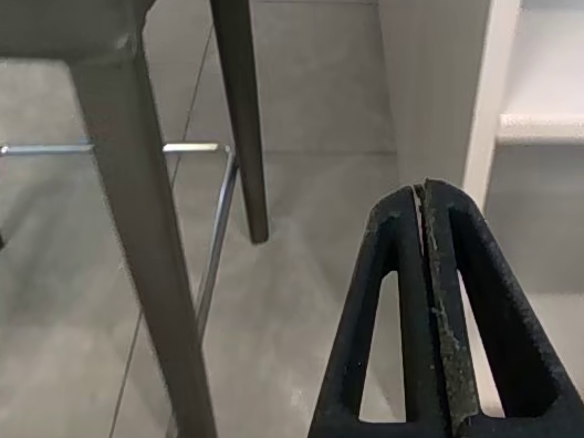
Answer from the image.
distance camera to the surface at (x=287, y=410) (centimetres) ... 88
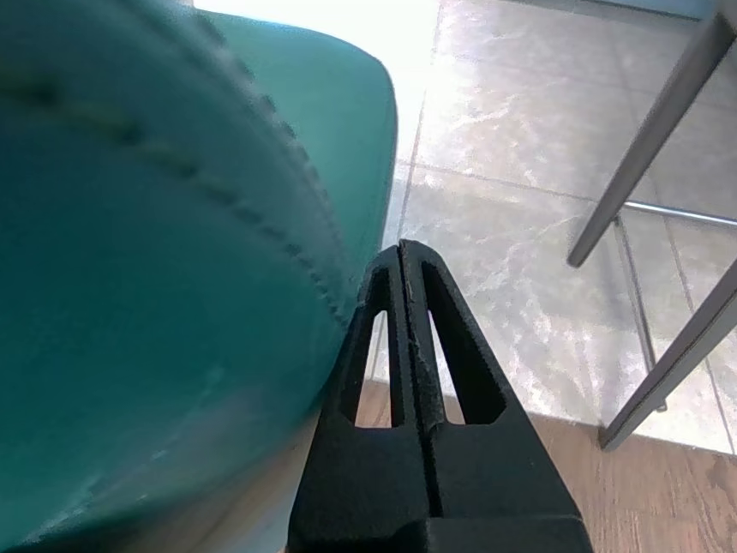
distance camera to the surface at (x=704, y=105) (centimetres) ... 175
